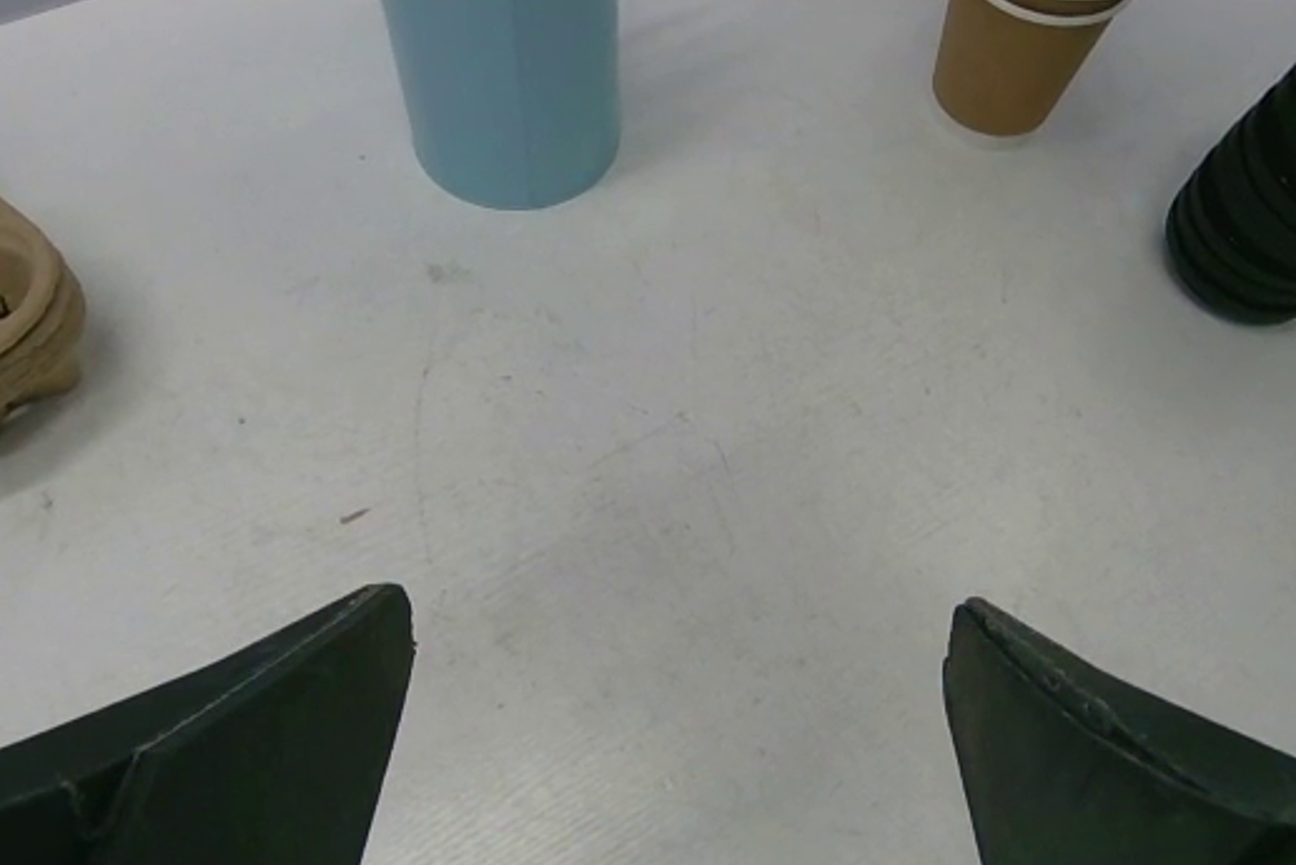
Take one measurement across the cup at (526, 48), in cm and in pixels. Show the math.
True size ≈ 9.6 cm
Endpoints: (394, 48), (617, 48)
Apparent size = 617 - 394 = 223 px
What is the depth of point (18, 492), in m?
0.399
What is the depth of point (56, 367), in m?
0.390
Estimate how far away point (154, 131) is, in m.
0.485
